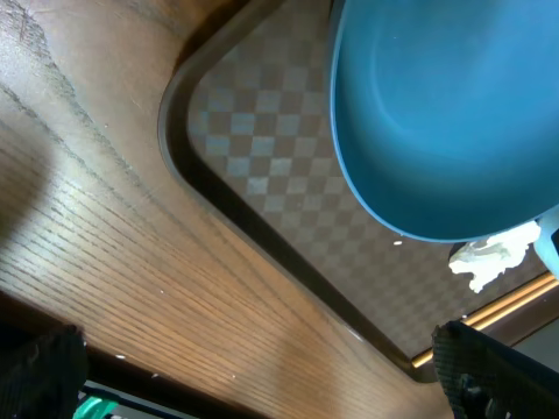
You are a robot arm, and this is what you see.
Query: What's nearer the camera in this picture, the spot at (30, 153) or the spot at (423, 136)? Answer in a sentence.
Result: Of the spot at (30, 153) and the spot at (423, 136), the camera is closer to the spot at (30, 153).
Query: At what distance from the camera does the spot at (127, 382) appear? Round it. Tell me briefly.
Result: The spot at (127, 382) is at a depth of 11 inches.
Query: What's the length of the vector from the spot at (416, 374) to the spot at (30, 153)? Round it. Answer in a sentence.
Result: The distance separating the spot at (416, 374) and the spot at (30, 153) is roughly 15 inches.
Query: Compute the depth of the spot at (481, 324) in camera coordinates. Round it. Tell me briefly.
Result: The spot at (481, 324) is at a depth of 15 inches.
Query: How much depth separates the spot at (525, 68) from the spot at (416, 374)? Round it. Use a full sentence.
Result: The distance from the camera to the spot at (416, 374) minus the distance to the spot at (525, 68) comes out to 7 inches.
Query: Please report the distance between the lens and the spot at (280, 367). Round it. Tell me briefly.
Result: The camera depth at the spot at (280, 367) is 13 inches.
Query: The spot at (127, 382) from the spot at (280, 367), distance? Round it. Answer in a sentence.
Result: A straight line from the spot at (127, 382) to the spot at (280, 367) would be 5 inches long.
